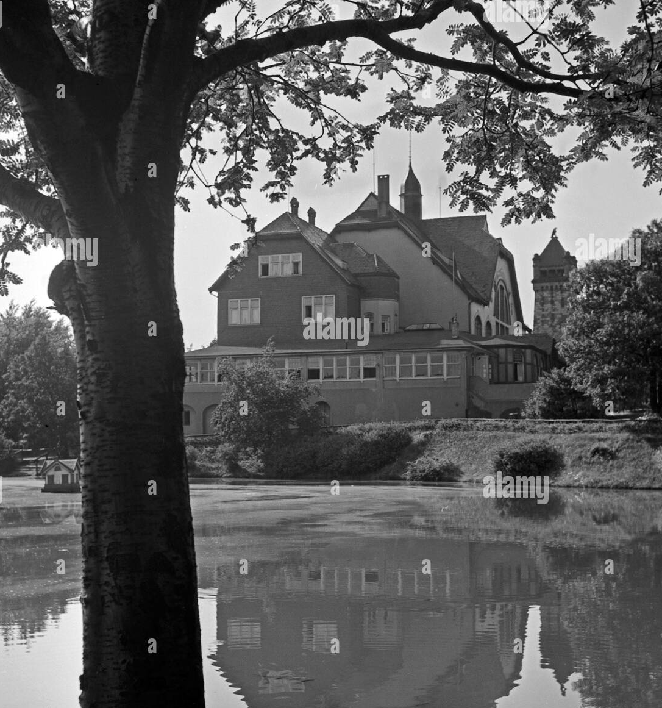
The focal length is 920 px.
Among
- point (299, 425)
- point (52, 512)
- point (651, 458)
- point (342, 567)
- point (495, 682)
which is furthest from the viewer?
point (299, 425)

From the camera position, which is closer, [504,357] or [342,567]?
[342,567]

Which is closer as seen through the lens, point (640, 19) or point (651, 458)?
point (640, 19)

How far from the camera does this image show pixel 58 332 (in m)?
73.5

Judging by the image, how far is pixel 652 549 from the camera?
65.0 ft

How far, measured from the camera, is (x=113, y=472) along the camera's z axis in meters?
6.23

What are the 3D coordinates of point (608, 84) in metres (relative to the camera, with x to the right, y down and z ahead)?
(2.33, -2.26, 7.75)

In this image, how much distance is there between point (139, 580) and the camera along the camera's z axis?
6168 millimetres

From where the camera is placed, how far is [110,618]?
618 cm

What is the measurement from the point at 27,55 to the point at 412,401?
51.2 m

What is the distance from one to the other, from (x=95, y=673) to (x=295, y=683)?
3.69 metres

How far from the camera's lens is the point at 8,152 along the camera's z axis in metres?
10.0

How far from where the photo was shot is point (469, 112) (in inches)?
380

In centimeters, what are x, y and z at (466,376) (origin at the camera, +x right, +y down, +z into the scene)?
(816, 136, 5573)

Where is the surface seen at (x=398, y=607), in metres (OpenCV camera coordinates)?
(1.00, 3.71, 13.51)

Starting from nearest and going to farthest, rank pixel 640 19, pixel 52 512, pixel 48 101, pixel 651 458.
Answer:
pixel 48 101, pixel 640 19, pixel 52 512, pixel 651 458

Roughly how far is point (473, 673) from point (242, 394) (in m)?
42.1

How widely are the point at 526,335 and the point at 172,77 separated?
63554 mm

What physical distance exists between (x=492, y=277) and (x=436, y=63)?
6476 cm

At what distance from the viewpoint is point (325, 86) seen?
10.8m

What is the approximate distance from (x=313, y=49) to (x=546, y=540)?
14.2 m

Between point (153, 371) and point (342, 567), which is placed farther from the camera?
point (342, 567)

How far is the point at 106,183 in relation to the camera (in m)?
6.22
